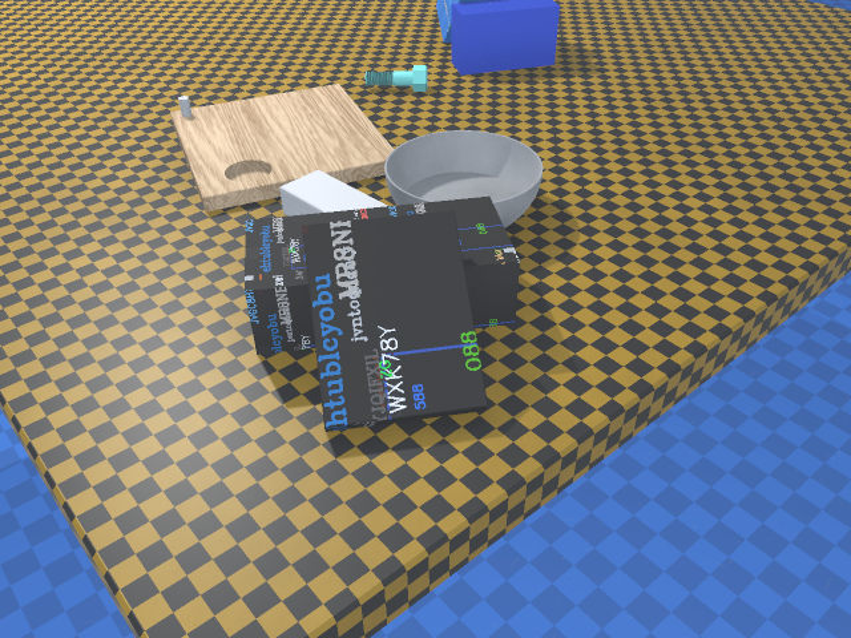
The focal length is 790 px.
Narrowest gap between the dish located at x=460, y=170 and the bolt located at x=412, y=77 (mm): 139mm
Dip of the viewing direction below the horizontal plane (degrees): 39 degrees
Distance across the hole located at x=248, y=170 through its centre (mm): 32mm
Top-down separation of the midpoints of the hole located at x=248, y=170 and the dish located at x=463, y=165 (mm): 149mm
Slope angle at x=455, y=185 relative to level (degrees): 0 degrees
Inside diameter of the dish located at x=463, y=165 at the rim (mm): 97mm
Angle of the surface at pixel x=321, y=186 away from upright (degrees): 90 degrees
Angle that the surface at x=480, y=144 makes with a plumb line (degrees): 11 degrees
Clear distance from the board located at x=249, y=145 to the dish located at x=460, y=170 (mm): 20mm
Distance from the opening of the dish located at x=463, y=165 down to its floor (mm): 26mm
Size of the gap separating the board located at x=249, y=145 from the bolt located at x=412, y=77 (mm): 23mm
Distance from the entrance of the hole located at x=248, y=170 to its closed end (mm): 7mm
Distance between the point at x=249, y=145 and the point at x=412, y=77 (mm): 164mm
